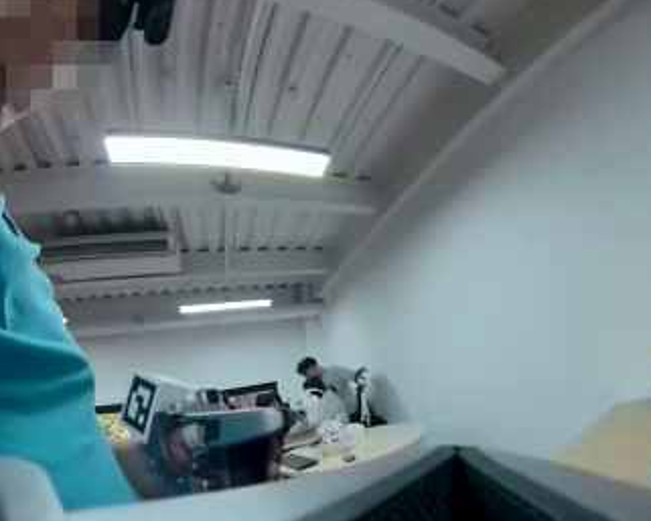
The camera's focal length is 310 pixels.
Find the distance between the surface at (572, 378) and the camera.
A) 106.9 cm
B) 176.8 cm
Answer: A
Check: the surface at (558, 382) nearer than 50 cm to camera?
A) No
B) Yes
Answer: A
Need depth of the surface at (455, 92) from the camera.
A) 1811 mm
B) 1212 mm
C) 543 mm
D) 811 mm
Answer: A
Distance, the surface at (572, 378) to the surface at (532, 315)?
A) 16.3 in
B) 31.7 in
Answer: A
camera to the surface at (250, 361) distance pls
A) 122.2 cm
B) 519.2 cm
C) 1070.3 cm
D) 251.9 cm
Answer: B
